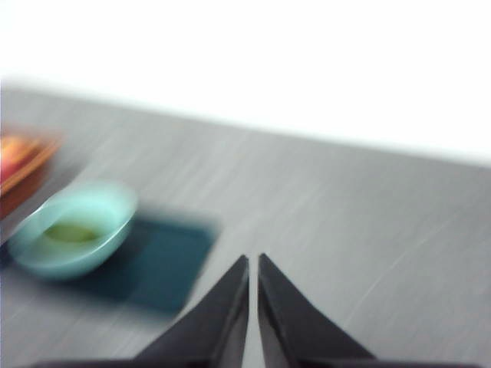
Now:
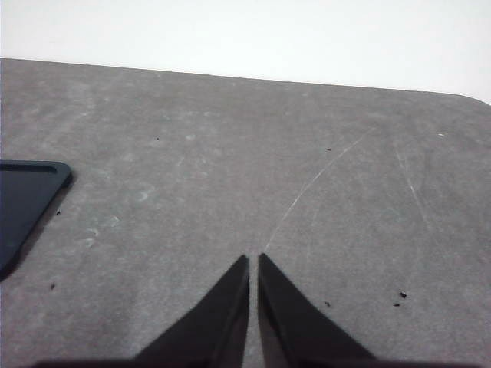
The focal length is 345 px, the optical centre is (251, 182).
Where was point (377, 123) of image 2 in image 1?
[467, 205]
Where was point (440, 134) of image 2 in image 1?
out of view
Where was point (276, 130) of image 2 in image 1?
[370, 204]
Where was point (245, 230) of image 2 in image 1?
[333, 301]
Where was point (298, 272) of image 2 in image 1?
[368, 347]
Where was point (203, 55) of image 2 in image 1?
[316, 119]
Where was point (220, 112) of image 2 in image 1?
[324, 178]
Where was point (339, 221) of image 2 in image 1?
[409, 307]
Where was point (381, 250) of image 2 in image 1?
[438, 341]
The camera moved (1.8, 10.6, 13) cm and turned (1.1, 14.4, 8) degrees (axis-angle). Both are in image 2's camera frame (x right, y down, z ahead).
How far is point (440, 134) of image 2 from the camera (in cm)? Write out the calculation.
Match in image 1: out of view, so can't triangulate
Depth by eye: about 53.3 cm
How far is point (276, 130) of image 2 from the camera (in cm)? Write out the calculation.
Match in image 1: (370, 204)
Lens distortion: small
With the camera's turn undone = (370, 204) rotated by (-1.1, -14.4, -8) degrees = (281, 199)
Disparity in y = 199 - 130 = 69 px
Pixels from centre = 199 - 182 = 17 px
Depth = (focal length * move down - pixels from centre * move ahead) / disparity = (345 * 10.6 - 17 * 13) / 69 = (3657 - 221) / 69 = 3436 / 69 = 49.8 cm
